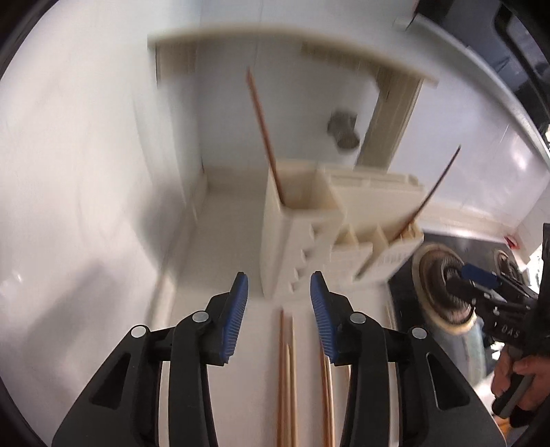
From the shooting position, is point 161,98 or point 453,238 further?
point 453,238

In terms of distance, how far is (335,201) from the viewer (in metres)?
0.182

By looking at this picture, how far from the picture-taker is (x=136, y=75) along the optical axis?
0.412 feet

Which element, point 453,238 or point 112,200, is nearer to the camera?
point 112,200

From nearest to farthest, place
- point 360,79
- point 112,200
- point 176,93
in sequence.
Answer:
point 112,200, point 176,93, point 360,79

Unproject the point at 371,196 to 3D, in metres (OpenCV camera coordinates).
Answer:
(0.108, -0.036, 0.218)

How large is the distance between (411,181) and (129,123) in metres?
0.329

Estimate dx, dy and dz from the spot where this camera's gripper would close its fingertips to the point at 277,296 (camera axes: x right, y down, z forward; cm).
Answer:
(0.2, 5.8, 14.7)

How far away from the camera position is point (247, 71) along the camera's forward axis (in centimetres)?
25.6

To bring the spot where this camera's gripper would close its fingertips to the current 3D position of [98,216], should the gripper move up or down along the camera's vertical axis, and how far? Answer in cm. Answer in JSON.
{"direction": "up", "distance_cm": 4.4}

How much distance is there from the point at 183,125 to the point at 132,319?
0.275 metres

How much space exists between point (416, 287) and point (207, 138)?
46.7cm

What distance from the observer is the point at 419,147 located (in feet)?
1.093

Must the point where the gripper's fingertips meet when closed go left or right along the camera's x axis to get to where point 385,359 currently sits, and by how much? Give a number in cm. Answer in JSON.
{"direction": "right", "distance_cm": 3.5}

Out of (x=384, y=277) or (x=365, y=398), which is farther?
(x=384, y=277)

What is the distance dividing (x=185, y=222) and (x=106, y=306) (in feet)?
0.662

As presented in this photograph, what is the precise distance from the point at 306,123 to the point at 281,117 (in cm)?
4.4

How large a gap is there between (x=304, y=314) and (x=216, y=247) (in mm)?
176

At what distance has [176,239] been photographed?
296 mm

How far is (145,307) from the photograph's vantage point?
0.215 meters

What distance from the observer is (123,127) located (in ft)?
0.452

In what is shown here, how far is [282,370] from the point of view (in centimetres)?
22.4

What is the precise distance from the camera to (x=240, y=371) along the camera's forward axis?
0.715 feet

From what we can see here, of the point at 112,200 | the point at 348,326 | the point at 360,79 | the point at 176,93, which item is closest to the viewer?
the point at 348,326

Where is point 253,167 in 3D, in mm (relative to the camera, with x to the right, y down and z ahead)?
(-44, -120, 403)

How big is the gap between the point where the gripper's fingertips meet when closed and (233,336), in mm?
56

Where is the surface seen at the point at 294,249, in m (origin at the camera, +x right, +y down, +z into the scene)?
(0.017, 0.019, 0.194)
